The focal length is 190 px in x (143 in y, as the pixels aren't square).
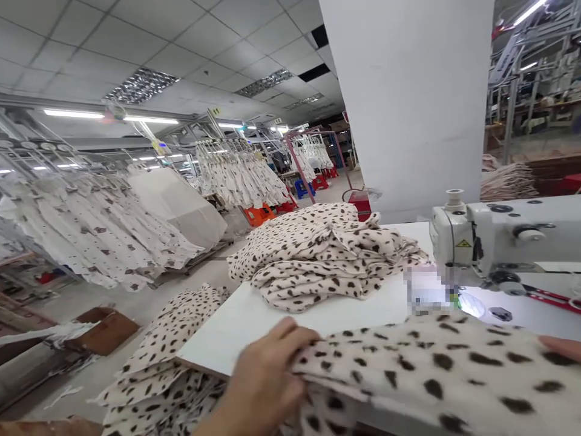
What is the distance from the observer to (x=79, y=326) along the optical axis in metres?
1.62

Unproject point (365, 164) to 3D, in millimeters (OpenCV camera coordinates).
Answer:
(402, -379, 983)

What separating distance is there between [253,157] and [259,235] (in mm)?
2196

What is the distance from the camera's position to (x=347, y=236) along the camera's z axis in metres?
0.36

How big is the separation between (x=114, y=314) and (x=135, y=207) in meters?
1.11

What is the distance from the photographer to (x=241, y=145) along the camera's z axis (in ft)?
7.88

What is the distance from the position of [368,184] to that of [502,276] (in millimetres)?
953

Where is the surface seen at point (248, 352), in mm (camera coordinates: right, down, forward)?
(-44, 189, 205)

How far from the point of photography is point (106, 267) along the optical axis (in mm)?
1360

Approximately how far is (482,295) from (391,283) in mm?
138

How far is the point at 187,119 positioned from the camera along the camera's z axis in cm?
254.1

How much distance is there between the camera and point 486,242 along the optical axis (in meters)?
0.16

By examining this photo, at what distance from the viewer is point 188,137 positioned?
10.996ft

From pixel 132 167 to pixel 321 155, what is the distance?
361.6 cm

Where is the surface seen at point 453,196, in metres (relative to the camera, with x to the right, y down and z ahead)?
(0.191, -0.033, 0.205)

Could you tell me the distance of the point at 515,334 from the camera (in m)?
0.14

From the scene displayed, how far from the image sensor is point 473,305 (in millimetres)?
275
